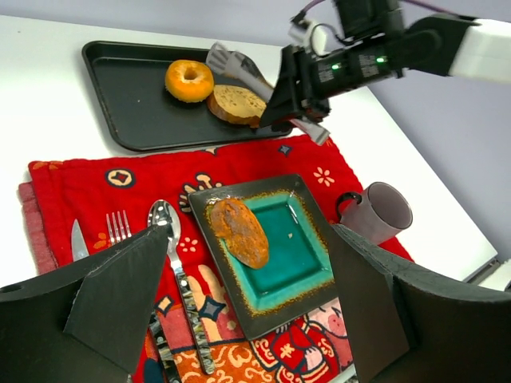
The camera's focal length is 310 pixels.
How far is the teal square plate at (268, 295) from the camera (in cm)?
44.0
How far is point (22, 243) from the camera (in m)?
0.336
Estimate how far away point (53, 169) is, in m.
0.380
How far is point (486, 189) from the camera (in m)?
0.731
